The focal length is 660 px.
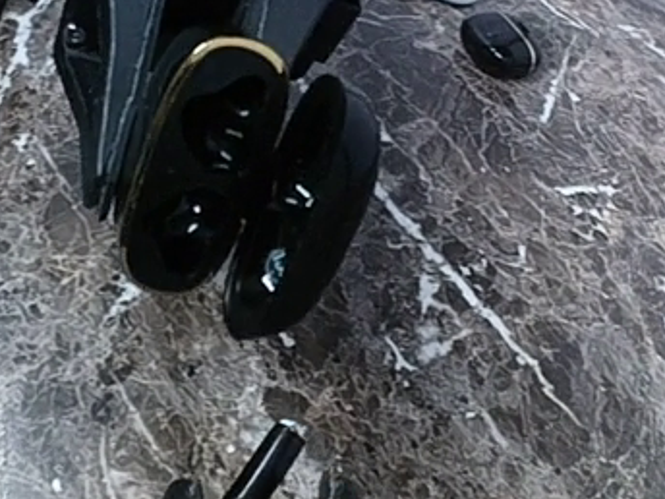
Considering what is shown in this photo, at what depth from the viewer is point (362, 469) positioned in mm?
234

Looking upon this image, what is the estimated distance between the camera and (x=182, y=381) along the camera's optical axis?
0.244 m

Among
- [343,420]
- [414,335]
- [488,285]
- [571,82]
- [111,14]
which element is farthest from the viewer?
[571,82]

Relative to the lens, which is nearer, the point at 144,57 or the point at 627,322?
the point at 144,57

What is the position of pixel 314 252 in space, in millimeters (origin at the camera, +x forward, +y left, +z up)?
(115, 3, 0)

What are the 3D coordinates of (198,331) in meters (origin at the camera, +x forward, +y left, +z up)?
(0.258, 0.053, -0.033)

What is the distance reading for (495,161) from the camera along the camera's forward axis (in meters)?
0.344

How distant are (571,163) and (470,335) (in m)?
0.135

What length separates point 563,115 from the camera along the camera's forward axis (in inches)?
14.89

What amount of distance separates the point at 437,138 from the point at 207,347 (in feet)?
0.562

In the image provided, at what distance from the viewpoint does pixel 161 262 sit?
4.85 inches

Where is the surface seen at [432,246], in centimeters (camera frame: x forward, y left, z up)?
(30.2, -4.6, 0.1)

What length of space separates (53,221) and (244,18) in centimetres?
17.0

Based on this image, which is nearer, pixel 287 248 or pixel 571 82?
pixel 287 248

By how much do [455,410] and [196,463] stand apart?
10.0cm

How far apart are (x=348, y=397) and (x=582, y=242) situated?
0.148 m

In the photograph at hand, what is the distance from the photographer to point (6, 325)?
24.3cm

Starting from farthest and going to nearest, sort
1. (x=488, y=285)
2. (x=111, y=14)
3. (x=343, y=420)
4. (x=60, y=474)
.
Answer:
(x=488, y=285), (x=343, y=420), (x=60, y=474), (x=111, y=14)

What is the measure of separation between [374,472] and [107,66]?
170 mm

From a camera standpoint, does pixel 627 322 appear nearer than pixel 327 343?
No

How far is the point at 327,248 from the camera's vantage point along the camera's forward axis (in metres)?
0.115

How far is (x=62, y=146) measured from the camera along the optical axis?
1.005ft

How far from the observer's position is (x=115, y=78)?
13.1cm
